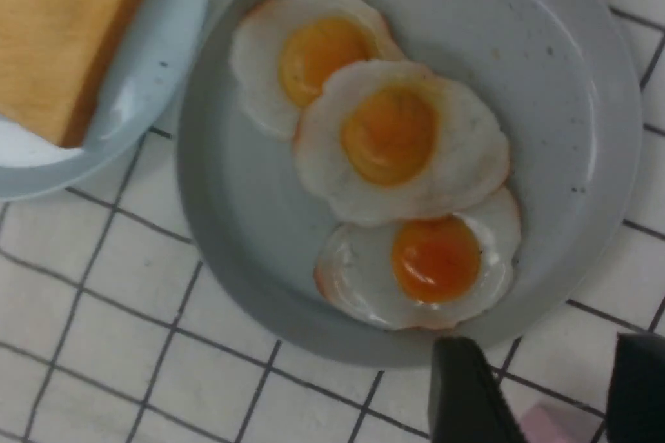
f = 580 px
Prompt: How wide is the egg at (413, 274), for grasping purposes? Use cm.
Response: 4.8 cm.

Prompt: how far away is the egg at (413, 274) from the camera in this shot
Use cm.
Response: 25.0 cm.

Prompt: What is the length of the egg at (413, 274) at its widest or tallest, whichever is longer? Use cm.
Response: 8.6 cm.

